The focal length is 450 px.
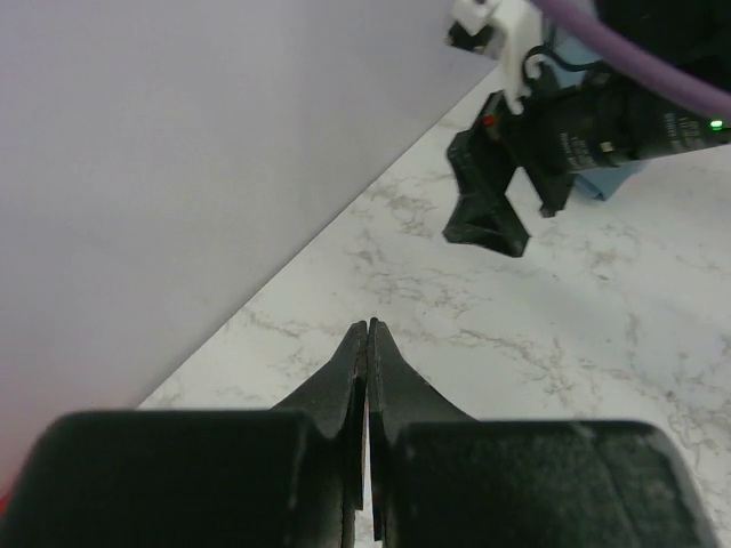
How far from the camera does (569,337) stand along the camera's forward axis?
0.528 m

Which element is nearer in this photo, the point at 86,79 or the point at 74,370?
the point at 86,79

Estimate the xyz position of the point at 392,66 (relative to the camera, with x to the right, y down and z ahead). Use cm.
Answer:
(2.6, -27.3, 58.2)

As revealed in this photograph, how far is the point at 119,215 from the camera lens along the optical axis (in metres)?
0.443

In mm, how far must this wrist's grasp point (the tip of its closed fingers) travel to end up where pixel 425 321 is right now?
435

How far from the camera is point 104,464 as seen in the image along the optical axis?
3.2 centimetres

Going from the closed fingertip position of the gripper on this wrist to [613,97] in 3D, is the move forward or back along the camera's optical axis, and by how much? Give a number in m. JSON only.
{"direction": "forward", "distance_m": 0.104}

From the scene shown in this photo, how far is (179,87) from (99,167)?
10.3cm

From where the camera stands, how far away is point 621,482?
3.1cm

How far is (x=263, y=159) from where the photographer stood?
52.6 centimetres

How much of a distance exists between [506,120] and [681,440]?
0.398 metres

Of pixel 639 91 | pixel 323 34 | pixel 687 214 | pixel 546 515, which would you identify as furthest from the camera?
pixel 687 214

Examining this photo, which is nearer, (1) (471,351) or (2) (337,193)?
(1) (471,351)

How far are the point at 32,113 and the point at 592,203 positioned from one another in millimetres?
614

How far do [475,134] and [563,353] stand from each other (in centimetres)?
34.1

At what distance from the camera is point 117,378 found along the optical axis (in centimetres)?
56.9

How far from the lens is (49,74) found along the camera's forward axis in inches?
13.23

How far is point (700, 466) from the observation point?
0.445 metres

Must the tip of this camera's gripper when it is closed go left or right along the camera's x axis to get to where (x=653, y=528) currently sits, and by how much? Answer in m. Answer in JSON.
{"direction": "right", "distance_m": 0.020}

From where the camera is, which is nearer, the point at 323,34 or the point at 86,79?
the point at 86,79

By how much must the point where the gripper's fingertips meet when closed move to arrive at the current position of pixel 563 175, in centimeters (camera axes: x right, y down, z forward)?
(13.5, -8.9, 16.2)

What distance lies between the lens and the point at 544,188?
30.7 cm

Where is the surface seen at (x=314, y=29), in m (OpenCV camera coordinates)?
(-0.061, -0.260, 0.469)

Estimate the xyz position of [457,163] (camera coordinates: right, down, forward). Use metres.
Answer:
(0.054, -0.071, 0.285)

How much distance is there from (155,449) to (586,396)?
0.544 metres

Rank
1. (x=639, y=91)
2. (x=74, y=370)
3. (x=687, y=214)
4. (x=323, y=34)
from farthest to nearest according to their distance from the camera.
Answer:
(x=687, y=214)
(x=74, y=370)
(x=323, y=34)
(x=639, y=91)

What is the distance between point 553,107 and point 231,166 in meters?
0.350
